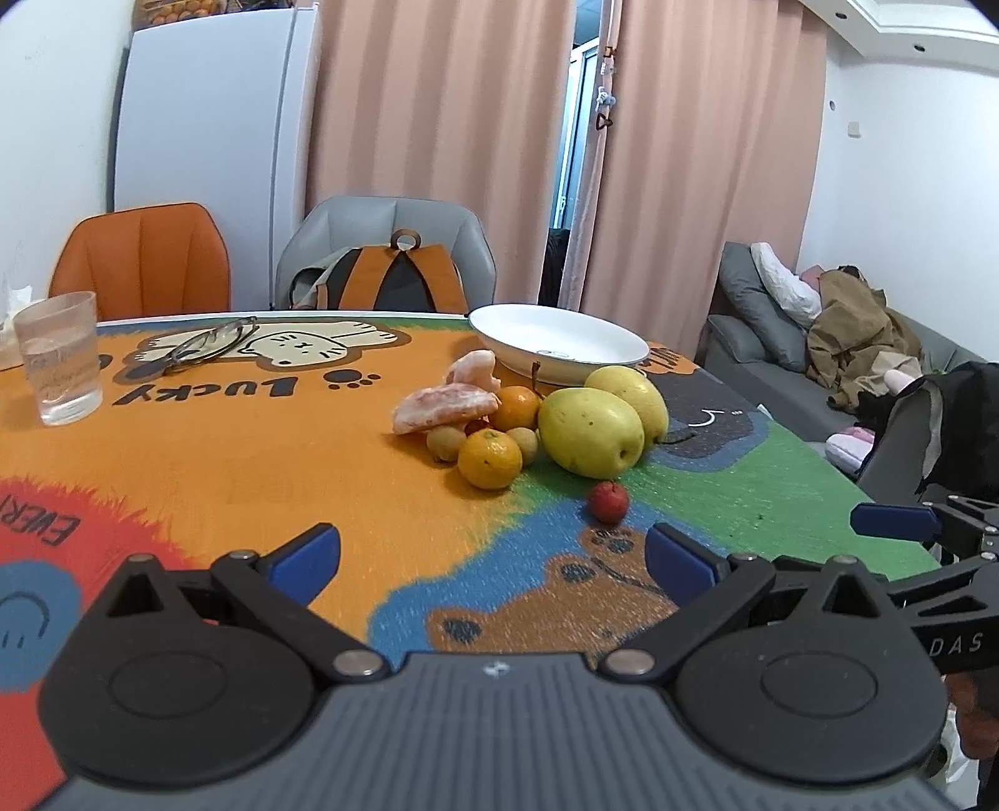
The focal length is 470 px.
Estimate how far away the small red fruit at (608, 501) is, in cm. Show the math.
Physical span: about 2.5 cm
Opposite edges: (599, 520), (618, 483)
Span in the image = sqrt((618 - 599)^2 + (520 - 483)^2) = 42 px
Distance = focal length * physical span / span in the image = 470 * 2.5 / 42 = 28.0 cm
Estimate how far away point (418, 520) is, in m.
0.260
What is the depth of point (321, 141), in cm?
130.5
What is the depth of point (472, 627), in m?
0.198
